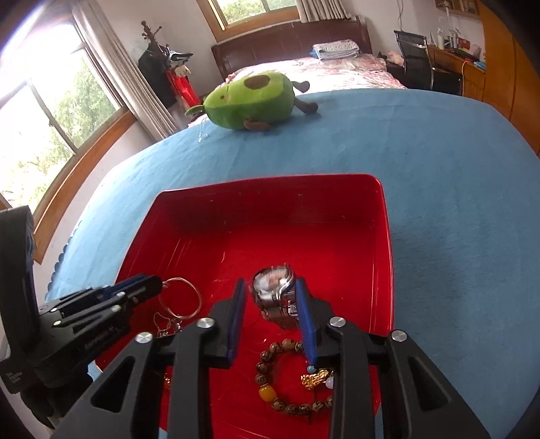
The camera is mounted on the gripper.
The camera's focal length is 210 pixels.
Depth estimate for pixel <322, 341>, please. I need it in centimeters. Leave out the unit. Answer: 7.0
How far is pixel <103, 161> from me, looking through this camera? I need it in centimeters. Leave out the unit. Answer: 117.5
Based on this photo, what's the distance between pixel <212, 236> and pixel <322, 341>? I need it in centimeters. Leave out the unit. Answer: 21.2
Figure out the depth difference between pixel <269, 127> and the closer pixel <212, 236>
I need it in centimeters. Leave out the unit. Answer: 9.3
As seen in the photo, which lies farther from the camera: pixel <169, 288> or pixel <321, 177>? Answer: pixel <169, 288>
Tell me the distance from the viewpoint to pixel <123, 139>. I need it in centimeters. Leave out the unit. Answer: 133.9
What's the spatial distance between pixel <123, 139> and pixel <321, 177>? I need it in centimeters. Leave out the unit. Answer: 190.9
